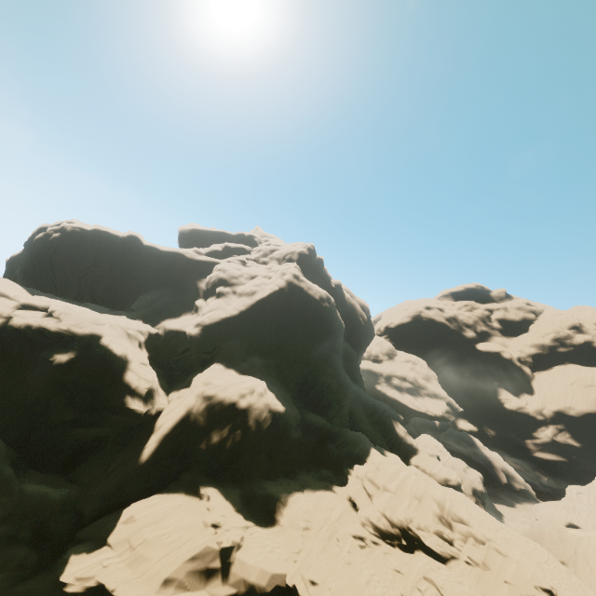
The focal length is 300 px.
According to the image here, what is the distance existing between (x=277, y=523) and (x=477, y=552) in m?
13.5

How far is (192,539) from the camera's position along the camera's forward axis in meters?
17.6

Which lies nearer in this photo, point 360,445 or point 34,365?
point 34,365

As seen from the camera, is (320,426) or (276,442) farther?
(320,426)

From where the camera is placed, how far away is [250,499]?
73.6 ft

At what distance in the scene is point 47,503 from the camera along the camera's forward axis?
63.4ft

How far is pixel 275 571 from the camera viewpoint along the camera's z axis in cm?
1717

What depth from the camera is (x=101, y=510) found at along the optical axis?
19844 millimetres

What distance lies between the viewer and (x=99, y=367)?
23.9 meters

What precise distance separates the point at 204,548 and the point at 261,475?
8503mm

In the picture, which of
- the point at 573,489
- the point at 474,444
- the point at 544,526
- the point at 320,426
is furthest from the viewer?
the point at 474,444

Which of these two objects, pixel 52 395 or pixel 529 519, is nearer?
pixel 52 395

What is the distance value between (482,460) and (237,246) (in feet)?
258

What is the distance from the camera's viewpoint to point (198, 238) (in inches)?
2542

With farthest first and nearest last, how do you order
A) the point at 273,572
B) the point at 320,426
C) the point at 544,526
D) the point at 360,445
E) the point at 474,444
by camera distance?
the point at 474,444 → the point at 544,526 → the point at 320,426 → the point at 360,445 → the point at 273,572

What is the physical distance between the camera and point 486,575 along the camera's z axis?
61.4 feet

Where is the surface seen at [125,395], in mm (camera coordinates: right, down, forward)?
(-13324, 7506, 22984)

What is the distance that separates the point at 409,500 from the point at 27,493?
26539mm

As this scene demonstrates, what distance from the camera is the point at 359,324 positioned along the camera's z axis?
65625 millimetres

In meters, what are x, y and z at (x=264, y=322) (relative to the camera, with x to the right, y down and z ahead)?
(-4.45, 3.33, 40.16)

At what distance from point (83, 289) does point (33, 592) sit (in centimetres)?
3569

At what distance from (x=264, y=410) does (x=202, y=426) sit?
17.5 ft

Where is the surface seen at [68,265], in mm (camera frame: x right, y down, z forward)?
(-32546, -4555, 42250)
